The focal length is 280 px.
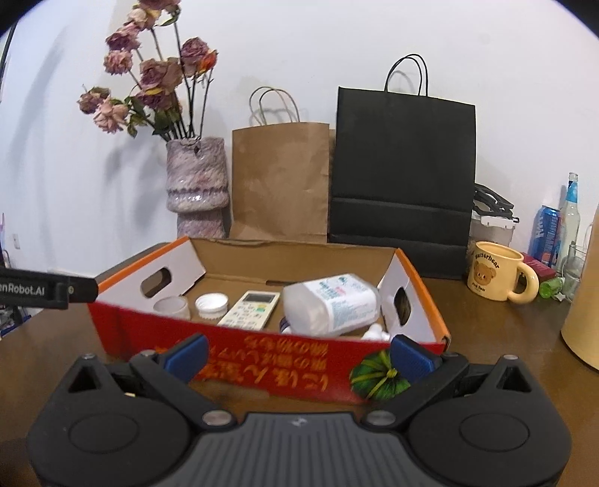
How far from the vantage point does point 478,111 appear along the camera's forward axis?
0.438 meters

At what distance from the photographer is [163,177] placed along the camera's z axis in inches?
24.42

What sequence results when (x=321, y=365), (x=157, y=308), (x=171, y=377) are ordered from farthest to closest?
(x=157, y=308) → (x=321, y=365) → (x=171, y=377)

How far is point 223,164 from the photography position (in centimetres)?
52.5

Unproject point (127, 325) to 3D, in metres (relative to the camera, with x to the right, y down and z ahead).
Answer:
(-0.158, 0.051, 0.215)

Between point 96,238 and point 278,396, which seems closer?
point 278,396

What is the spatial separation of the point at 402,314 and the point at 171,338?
226 mm

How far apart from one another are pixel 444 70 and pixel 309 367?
0.626 m

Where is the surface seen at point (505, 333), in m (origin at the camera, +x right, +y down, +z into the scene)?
(0.276, 0.085, 0.292)

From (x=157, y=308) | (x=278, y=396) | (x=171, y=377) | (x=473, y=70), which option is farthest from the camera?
(x=473, y=70)

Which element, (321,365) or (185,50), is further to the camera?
(185,50)

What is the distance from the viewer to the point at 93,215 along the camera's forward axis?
70.5 centimetres

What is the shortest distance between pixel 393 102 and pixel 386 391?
436mm

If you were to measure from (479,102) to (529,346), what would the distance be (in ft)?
1.650

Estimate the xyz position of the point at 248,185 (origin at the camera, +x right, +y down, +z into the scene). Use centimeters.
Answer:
(-10.4, -17.1, 53.7)

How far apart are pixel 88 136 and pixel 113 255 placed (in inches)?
15.95

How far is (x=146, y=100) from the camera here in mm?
360

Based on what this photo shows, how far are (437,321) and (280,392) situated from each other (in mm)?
139

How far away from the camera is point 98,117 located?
0.355 m

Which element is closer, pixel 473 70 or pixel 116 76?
pixel 473 70

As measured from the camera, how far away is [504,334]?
29.0 centimetres

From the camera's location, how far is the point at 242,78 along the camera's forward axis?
0.503 meters

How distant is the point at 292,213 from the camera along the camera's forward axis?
0.518 meters
